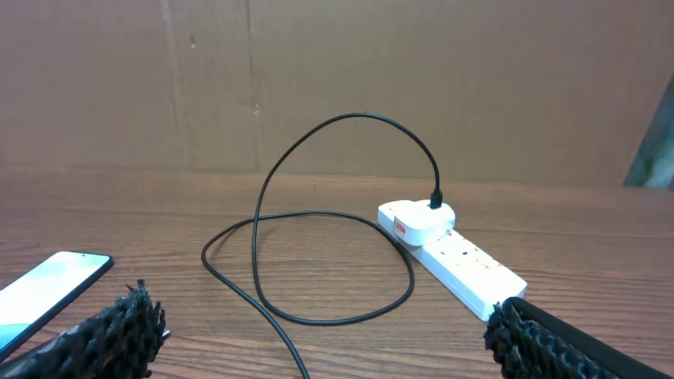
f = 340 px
<question>how far forward must the claw go to be level with the phone
Reply in plain English.</question>
<answer>Around 7.4 inches forward.</answer>
<question>Estimate how far the phone sits to the left or right of the gripper tips. Reply in plain English.</question>
<answer>Roughly 11.7 inches to the left for the phone.</answer>
